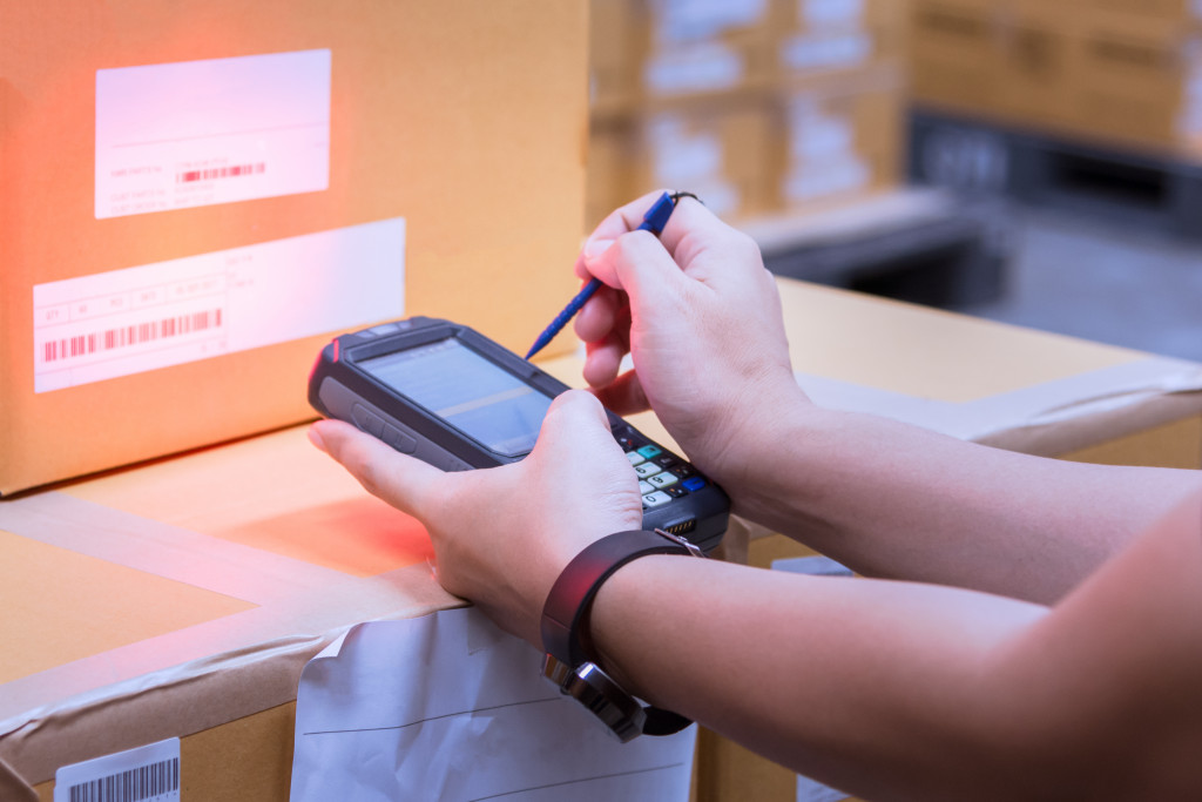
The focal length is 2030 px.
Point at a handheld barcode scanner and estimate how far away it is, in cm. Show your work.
Location: (486, 415)
Opposite edges: (323, 350), (728, 509)
Size in the image = √((728 − 323)² + (509 − 350)²) = 435 px
True size ≈ 18.2 cm
Distance from the camera = focal length × true size ÷ size in the image = 2030 × 18.2 ÷ 435 = 84.9 cm
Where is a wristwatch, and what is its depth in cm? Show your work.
Location: (574, 633)
Opposite edges: (601, 539), (618, 739)
Size in the image = √((618 − 601)² + (739 − 539)²) = 201 px
True size ≈ 7.3 cm
Distance from the camera = focal length × true size ÷ size in the image = 2030 × 7.3 ÷ 201 = 73.7 cm
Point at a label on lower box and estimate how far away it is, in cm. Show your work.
Location: (214, 304)
Opposite edges: (34, 344), (402, 261)
Size in the image = √((402 − 34)² + (344 − 261)²) = 377 px
True size ≈ 16.6 cm
Distance from the camera = focal length × true size ÷ size in the image = 2030 × 16.6 ÷ 377 = 89.4 cm
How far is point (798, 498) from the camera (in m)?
0.853
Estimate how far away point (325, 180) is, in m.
0.913
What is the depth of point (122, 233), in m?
0.853
